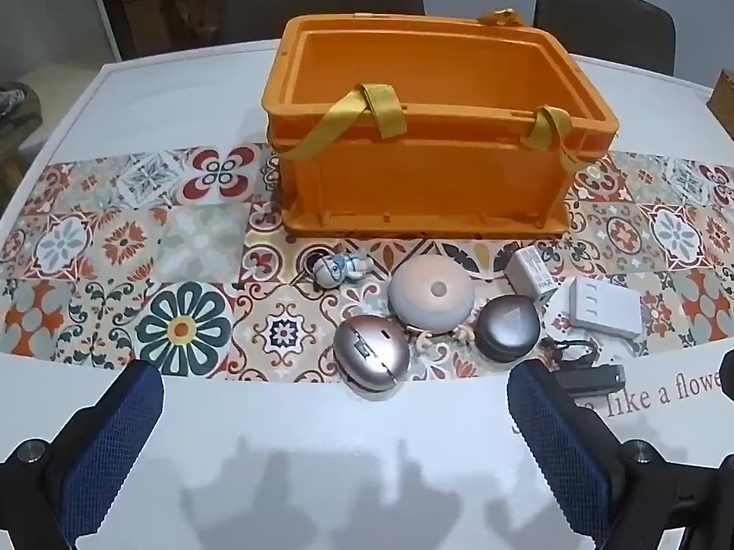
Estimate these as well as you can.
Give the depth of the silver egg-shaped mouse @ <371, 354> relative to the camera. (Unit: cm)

Approximately 30.1 cm

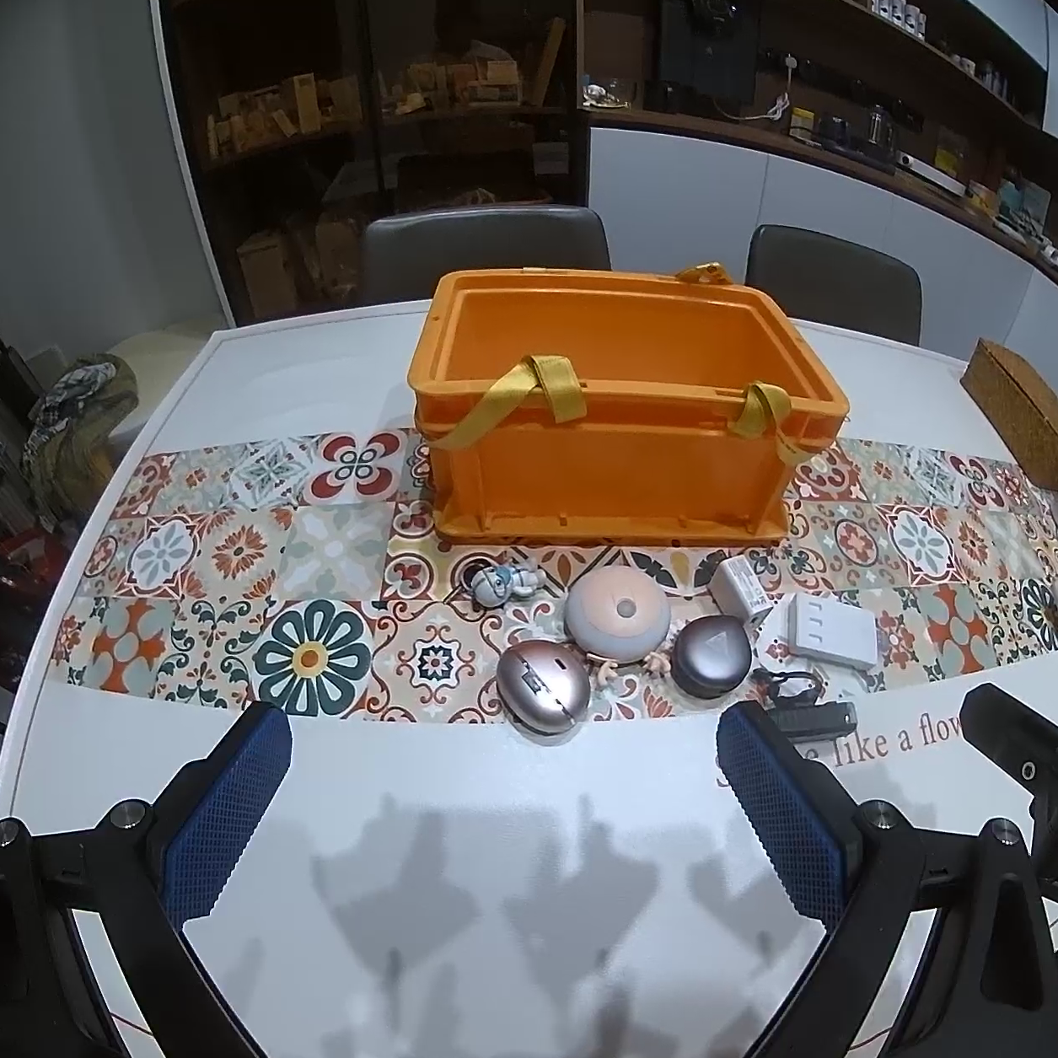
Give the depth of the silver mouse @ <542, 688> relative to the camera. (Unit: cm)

Approximately 30.3 cm

